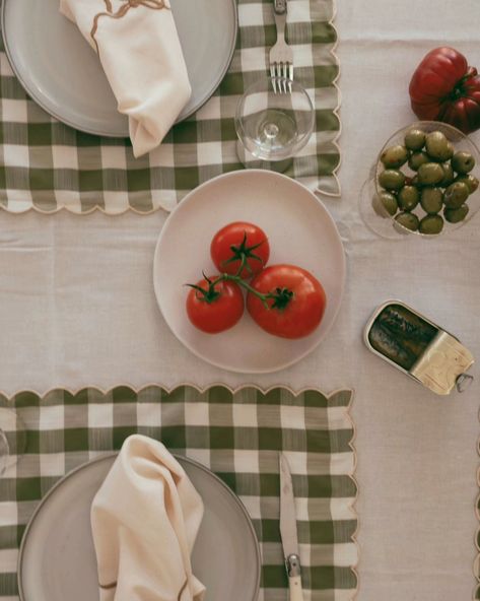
What does the red tomato @ (284, 307) measure across? Answer: 76 mm
How much jaw opening does the wine glass @ (273, 123) require? Answer: 80 mm
The open can of sardines width? Answer: 58 mm
How wide does the hand have to open to take the sardine tin? Answer: 58 mm
